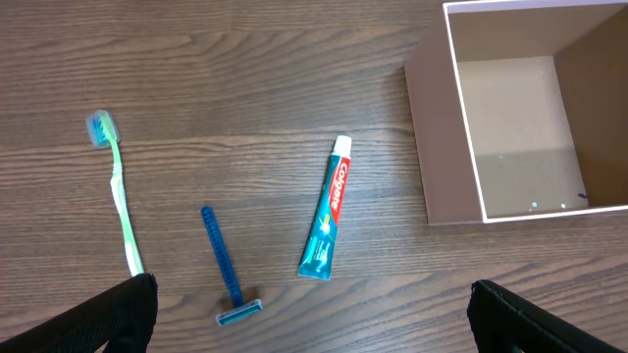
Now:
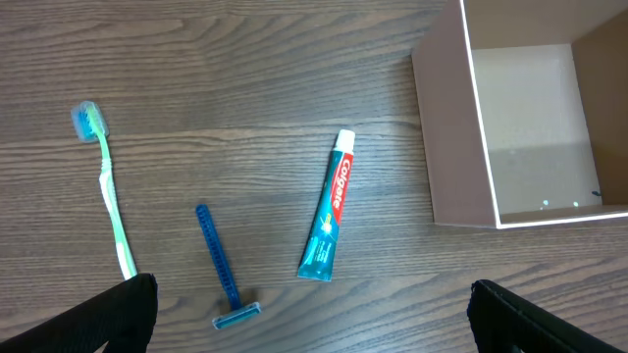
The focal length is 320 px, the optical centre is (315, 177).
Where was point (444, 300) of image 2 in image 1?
[439, 298]
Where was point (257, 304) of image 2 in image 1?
[259, 301]
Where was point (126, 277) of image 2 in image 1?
[132, 275]
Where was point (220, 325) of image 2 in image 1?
[223, 321]
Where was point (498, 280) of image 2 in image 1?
[492, 280]
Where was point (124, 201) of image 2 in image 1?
[133, 203]
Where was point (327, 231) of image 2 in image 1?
[325, 231]
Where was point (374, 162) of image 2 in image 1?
[370, 166]
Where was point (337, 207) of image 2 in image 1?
[335, 208]
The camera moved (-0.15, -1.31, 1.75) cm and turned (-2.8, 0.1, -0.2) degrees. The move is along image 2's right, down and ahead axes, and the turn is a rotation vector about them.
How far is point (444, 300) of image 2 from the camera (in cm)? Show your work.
Match in image 1: (439, 298)
Lens distortion: small
With the camera's turn undone = (439, 298) rotated by (2.8, -0.1, 0.2) degrees = (436, 281)
Shift in y = 281 - 300 = -19 px
Pixels from centre = 281 - 177 = 104 px
Depth = (focal length * move down - pixels from centre * move ahead) / shift = (320 * (-1.31) - 104 * 1.75) / (-19) = (-419.2 - 182) / (-19) = -601.2 / (-19) = 31.6 cm
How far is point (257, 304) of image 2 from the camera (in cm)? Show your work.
Match in image 1: (259, 301)
Lens distortion: small
With the camera's turn undone = (259, 301) rotated by (2.8, -0.1, 0.2) degrees = (259, 283)
Shift in y = 283 - 304 = -21 px
Pixels from centre = 283 - 177 = 106 px
Depth = (focal length * move down - pixels from centre * move ahead) / shift = (320 * (-1.31) - 106 * 1.75) / (-21) = (-419.2 - 185.5) / (-21) = -604.7 / (-21) = 28.8 cm
